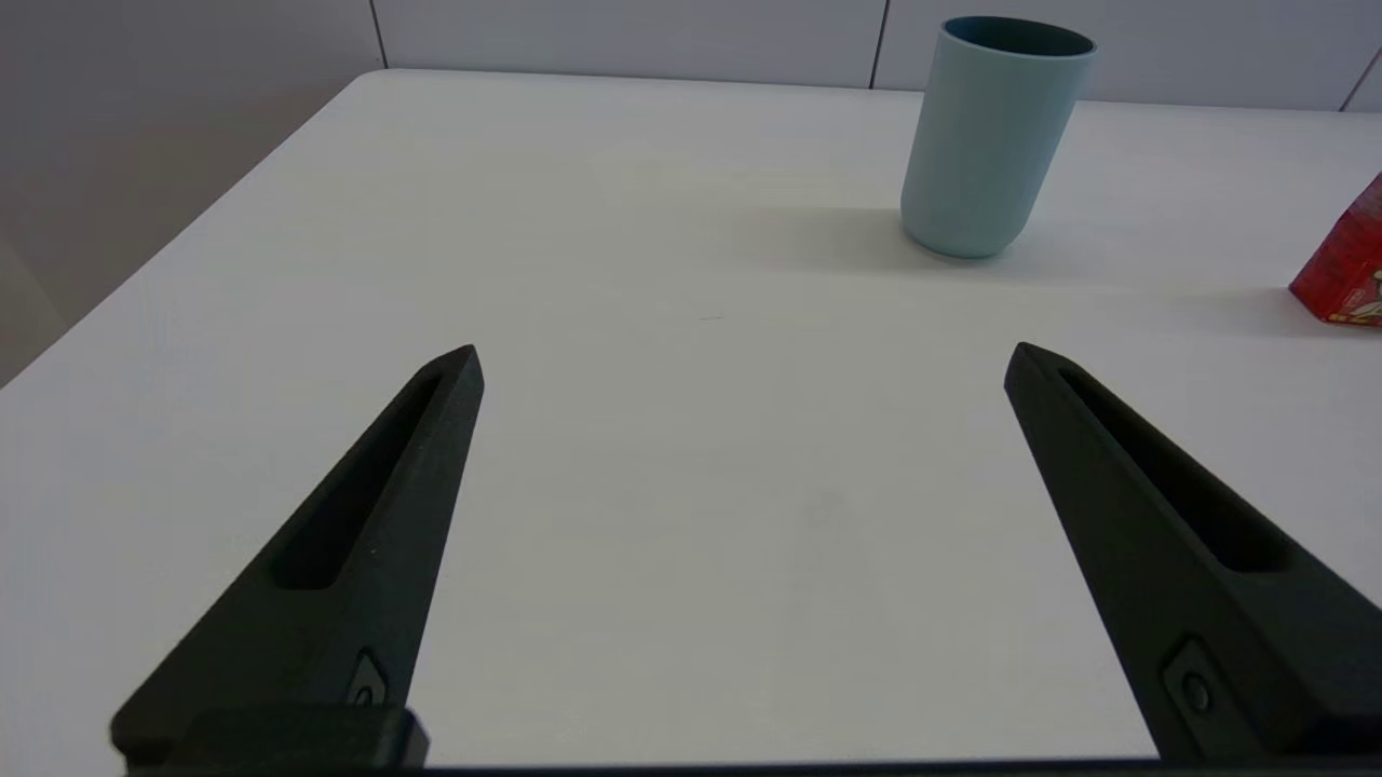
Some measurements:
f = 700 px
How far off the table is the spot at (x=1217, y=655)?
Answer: Approx. 117 mm
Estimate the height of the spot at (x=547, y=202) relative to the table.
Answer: Approx. 0 mm
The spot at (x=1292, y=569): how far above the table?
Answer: Approx. 123 mm
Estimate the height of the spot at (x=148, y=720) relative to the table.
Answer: Approx. 121 mm
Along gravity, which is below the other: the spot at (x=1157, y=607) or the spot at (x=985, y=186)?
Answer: The spot at (x=985, y=186)
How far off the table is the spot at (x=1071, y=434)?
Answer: Approx. 114 mm
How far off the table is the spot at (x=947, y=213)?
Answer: Approx. 26 mm
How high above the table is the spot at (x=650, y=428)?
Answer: Approx. 0 mm
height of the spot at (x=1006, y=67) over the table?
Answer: Approx. 98 mm
